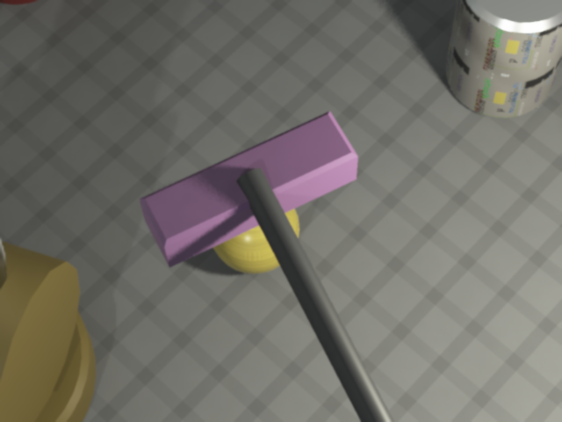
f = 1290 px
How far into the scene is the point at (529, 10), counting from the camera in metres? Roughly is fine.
0.78 metres
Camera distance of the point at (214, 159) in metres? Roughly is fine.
0.87 metres
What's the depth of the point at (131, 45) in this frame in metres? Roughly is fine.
0.91 metres
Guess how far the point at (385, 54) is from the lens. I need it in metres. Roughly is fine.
0.90 metres
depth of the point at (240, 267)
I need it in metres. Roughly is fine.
0.80 metres
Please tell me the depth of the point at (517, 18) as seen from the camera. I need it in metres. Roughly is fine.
0.78 metres
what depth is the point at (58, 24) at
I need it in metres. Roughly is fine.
0.92 metres
